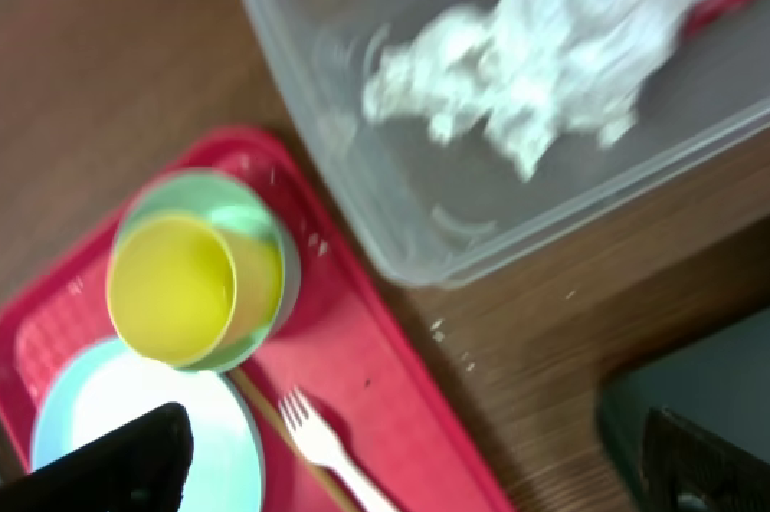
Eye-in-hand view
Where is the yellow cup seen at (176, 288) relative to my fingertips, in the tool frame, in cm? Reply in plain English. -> The gripper should go 13.1 cm left, 5.0 cm down and 15.0 cm forward.
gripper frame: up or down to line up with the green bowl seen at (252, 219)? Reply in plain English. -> To aim directly at the green bowl seen at (252, 219), the end effector must shift, in its own frame, down.
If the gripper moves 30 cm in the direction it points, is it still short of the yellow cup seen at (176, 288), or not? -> No
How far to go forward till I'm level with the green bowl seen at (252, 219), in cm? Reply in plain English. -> Still 18.2 cm.
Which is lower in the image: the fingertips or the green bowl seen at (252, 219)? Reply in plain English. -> In the image, the fingertips appear lower than the green bowl seen at (252, 219).
